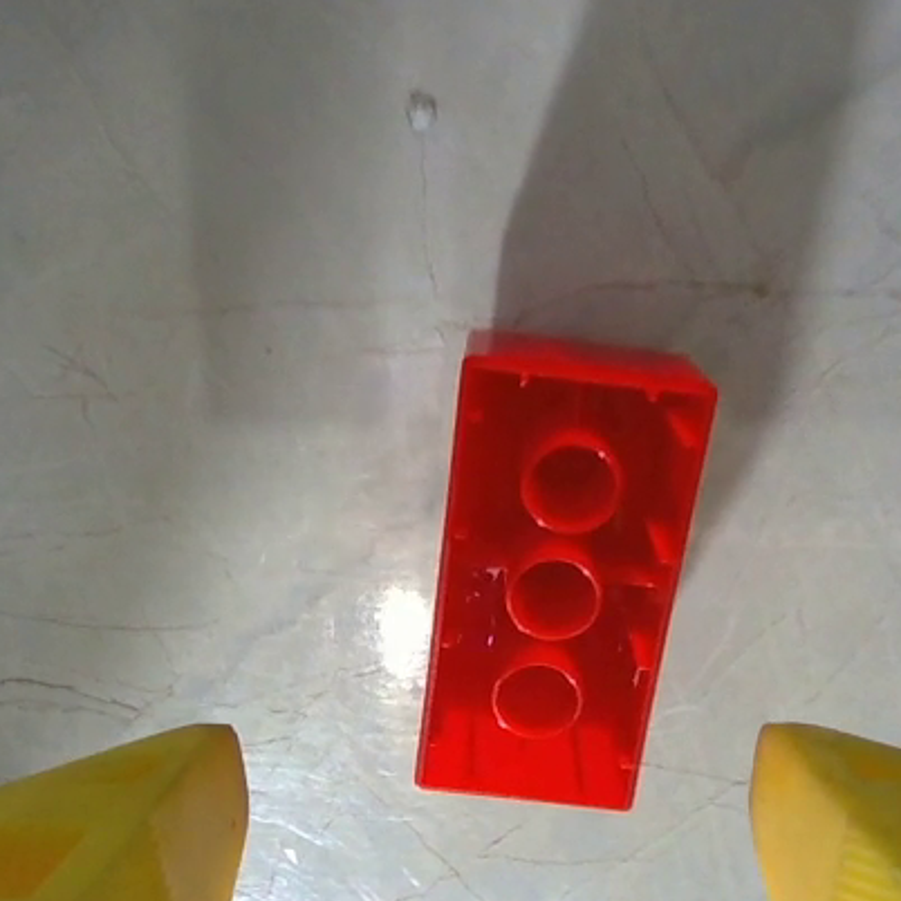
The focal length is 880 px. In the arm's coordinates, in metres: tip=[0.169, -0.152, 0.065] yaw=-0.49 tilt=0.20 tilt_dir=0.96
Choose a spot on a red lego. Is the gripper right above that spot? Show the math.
Red lego: at (579, 438)
Going straight down, the gripper lands at: (489, 640)
Error right in the image ≈ 0.011 m
Error up in the image ≈ 0.030 m
Image right, in the arm's axes = (cos(yaw), sin(yaw)) = (cos(-0.49), sin(-0.49)) = (0.882, -0.471)
Image up, in the arm's axes = (-sin(yaw), cos(yaw)) = (0.471, 0.882)
Move = error right × image right + error up × image up = 0.011 × (0.882, -0.471) + 0.030 × (0.471, 0.882) = (0.024, 0.021) m
New position = tip + move = (0.169, -0.152) + (0.024, 0.021) = (0.193, -0.131) m
Distance to move = √(0.024² + 0.021²) = 0.032 m
Lined up (within 0.02 m)? 0.032 ≥ 0.02, so no
